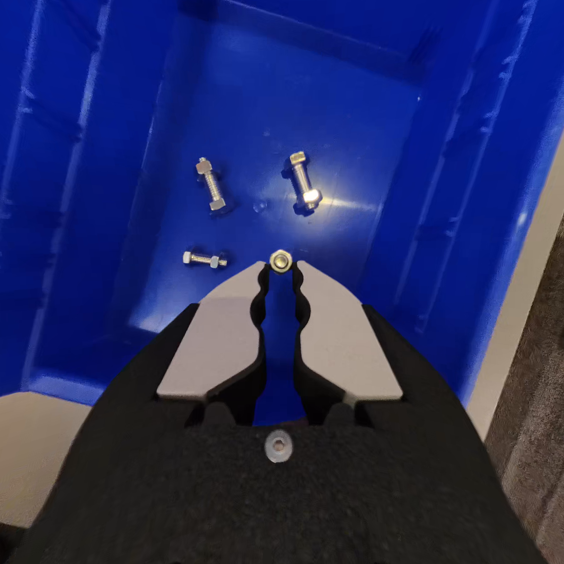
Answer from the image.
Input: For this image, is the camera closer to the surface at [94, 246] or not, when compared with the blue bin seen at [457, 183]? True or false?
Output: false
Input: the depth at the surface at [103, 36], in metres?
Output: Roughly 0.125 m.
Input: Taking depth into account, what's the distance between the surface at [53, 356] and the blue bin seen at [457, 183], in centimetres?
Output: Roughly 24.7 cm.
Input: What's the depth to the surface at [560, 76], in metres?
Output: Around 0.082 m.
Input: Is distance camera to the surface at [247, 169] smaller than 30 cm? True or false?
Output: true
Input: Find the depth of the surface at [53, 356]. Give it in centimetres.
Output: I'd estimate 14.7 cm.
